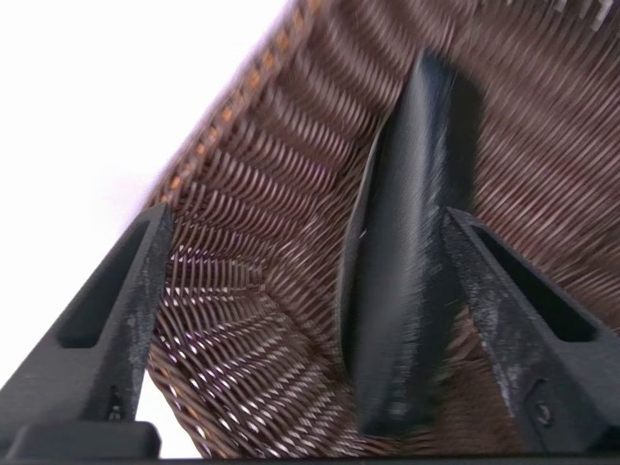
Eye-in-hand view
the point at (205, 348) depth value (mm) ... 212
the point at (571, 208) camera distance (mm) ... 226
the point at (161, 329) range from camera (mm) ... 206
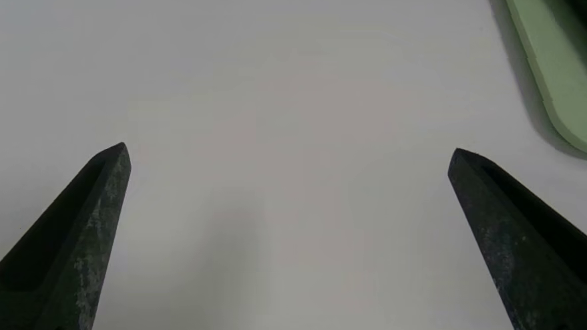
the point at (513, 199) depth value (mm) ... 104
the point at (79, 31) camera distance (mm) ... 311
the point at (352, 311) range from camera (mm) ... 238
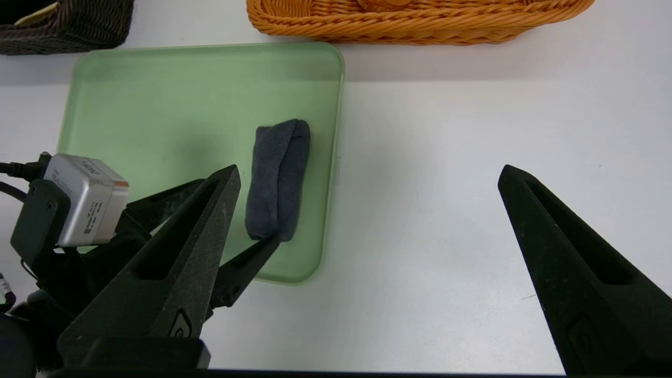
the point at (130, 207) depth value (mm) ... 286
the point at (33, 187) camera distance (mm) ... 186
the point at (465, 295) range from camera (mm) ... 320
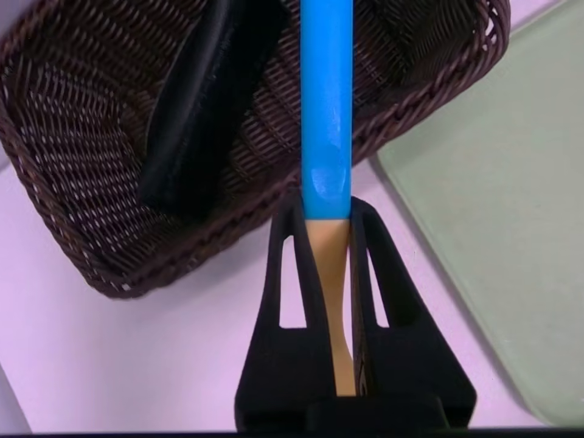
the point at (568, 355) depth value (mm) ... 274
the point at (169, 104) camera distance (mm) ... 261
the point at (83, 284) range from camera (mm) ... 386
